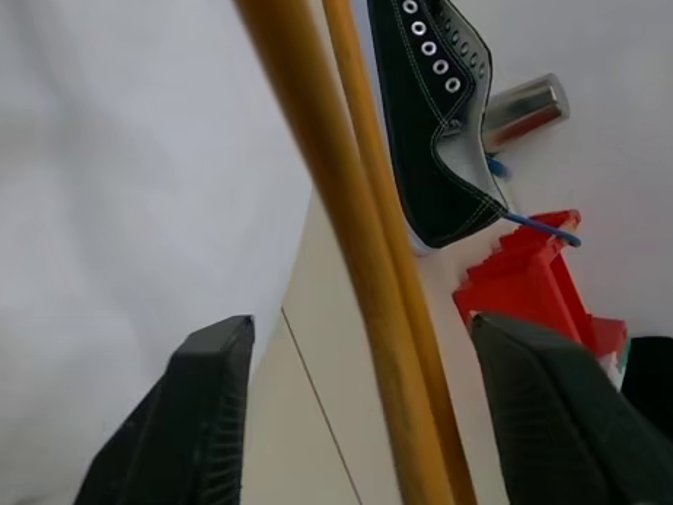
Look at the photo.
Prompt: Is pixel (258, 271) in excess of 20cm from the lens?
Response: Yes

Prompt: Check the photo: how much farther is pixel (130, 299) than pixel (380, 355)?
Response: Around 12.8cm

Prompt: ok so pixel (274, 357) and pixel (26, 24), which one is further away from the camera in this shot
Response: Pixel (274, 357)

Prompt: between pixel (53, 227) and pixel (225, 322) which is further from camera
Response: Pixel (53, 227)

